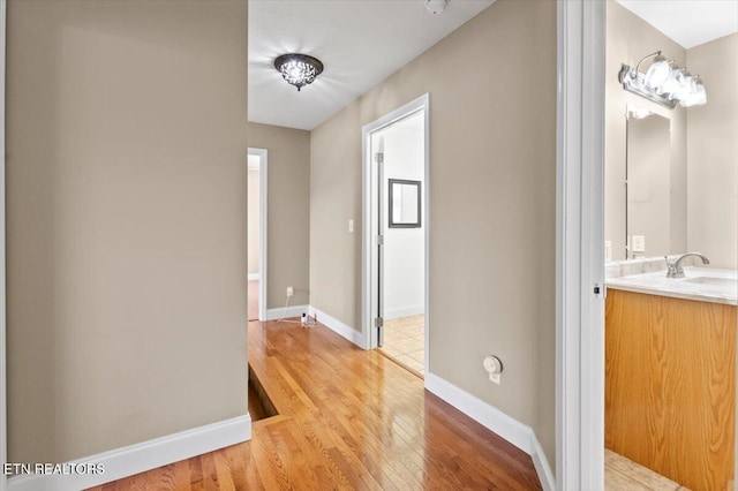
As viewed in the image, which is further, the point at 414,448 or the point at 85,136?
the point at 414,448

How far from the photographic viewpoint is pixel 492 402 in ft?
6.43

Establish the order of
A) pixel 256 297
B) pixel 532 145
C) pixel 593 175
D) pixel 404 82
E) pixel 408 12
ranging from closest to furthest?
pixel 593 175, pixel 532 145, pixel 408 12, pixel 404 82, pixel 256 297

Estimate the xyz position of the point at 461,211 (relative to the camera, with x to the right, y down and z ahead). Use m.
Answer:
(0.59, -0.22, 2.18)

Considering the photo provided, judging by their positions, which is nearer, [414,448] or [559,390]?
[559,390]

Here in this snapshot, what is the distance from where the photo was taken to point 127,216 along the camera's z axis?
1.59 m

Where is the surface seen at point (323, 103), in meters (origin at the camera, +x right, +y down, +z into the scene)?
(-0.47, -1.46, 3.53)

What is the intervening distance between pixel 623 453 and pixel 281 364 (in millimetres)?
2336

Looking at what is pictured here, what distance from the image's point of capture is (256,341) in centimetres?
348

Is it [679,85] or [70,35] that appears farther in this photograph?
[679,85]

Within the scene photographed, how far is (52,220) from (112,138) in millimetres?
430

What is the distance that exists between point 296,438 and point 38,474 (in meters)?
1.08

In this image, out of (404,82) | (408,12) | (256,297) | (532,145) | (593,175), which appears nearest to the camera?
(593,175)

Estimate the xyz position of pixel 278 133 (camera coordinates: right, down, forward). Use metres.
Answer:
(-1.13, -1.40, 4.28)

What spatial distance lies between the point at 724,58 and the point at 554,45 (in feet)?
5.11

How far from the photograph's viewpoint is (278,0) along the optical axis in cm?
196

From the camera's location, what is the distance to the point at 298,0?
1.96m

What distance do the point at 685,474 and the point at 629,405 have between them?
0.32 metres

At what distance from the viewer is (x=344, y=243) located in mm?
3703

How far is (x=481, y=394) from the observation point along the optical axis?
6.69ft

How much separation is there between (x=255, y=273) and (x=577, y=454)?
790cm

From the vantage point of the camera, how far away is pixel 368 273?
10.7 ft

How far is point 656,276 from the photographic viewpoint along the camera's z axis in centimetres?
203
